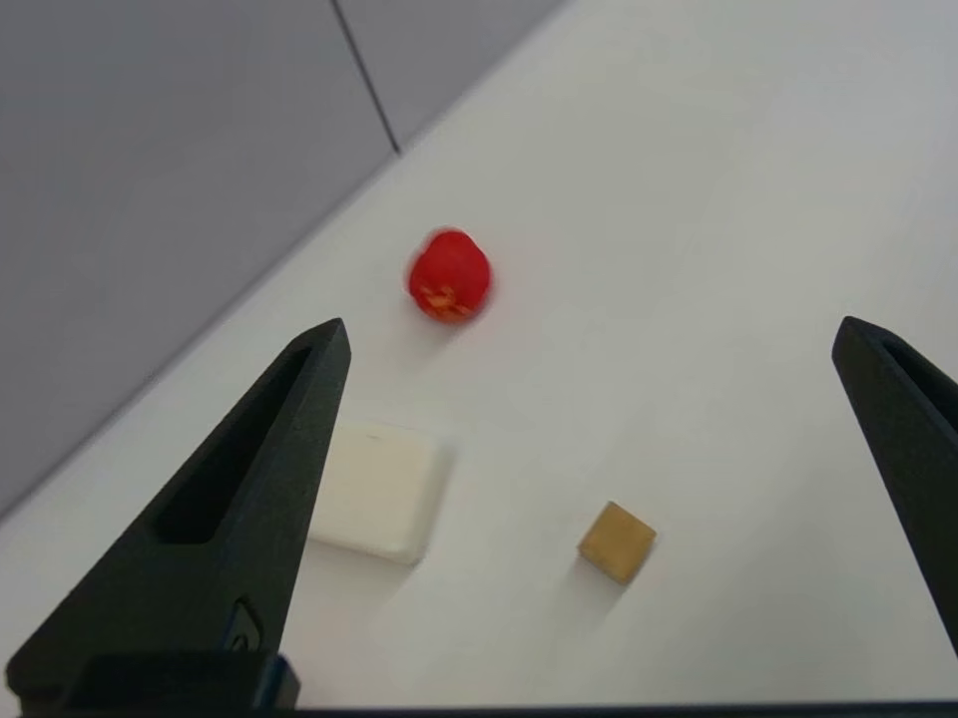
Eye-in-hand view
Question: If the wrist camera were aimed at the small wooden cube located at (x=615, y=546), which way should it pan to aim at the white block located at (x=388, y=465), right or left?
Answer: left

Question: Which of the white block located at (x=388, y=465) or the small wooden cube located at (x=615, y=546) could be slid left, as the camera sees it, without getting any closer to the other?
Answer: the white block

